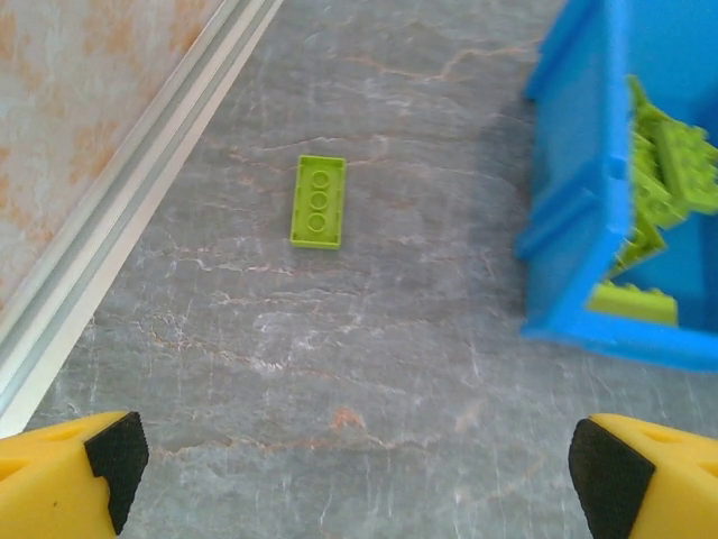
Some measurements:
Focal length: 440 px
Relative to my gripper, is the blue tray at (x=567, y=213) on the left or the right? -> Easy: right.
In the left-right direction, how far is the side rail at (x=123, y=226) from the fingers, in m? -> Around 0.161 m to the left.
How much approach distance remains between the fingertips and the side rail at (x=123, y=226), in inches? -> Approx. 8.3 in.
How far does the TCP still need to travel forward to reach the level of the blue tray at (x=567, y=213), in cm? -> Still 15.2 cm.
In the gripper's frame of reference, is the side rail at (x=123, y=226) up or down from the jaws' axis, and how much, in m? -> The gripper should go 0.031 m down.
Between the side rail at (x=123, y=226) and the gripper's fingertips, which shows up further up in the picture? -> In the picture, the side rail at (x=123, y=226) appears further up.
